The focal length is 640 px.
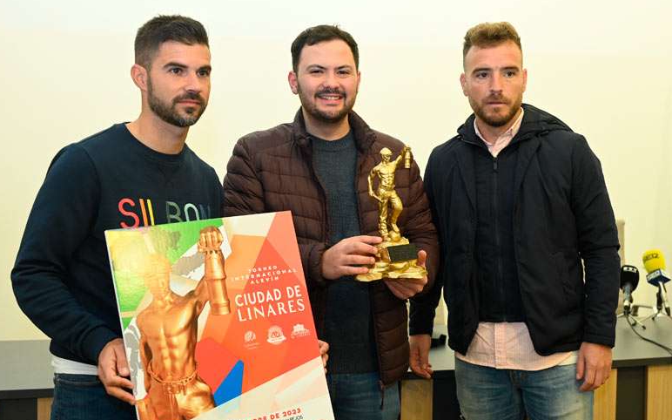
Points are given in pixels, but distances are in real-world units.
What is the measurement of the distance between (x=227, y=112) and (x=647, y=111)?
270 cm

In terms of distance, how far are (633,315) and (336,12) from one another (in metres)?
2.28

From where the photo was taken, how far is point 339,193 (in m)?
1.90

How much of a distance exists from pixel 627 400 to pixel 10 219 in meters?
3.09

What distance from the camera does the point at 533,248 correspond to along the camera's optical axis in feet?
6.22

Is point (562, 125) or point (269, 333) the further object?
point (562, 125)

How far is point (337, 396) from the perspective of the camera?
188 cm

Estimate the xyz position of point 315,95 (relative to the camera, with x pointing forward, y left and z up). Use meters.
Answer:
(1.90, 0.06, 0.34)

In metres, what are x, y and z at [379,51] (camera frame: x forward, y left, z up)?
(3.84, -0.26, 0.94)

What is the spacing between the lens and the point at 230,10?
11.9 feet

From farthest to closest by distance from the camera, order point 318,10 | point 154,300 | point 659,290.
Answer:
point 318,10, point 659,290, point 154,300

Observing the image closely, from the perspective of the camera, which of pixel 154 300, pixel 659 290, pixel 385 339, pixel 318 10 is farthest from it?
pixel 318 10

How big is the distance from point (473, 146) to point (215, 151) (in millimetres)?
2023

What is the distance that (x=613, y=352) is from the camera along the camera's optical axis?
7.92 feet

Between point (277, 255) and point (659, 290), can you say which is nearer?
point (277, 255)

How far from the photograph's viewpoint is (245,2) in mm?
3633

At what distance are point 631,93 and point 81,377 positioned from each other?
12.5 feet

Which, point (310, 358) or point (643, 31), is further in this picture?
point (643, 31)

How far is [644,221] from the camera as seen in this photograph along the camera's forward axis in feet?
13.9

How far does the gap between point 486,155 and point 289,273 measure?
2.66 feet

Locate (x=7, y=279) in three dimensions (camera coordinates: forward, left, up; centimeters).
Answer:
(348, 178, -37)

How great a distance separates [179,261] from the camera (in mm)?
1446

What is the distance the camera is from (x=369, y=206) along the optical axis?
1.89 m
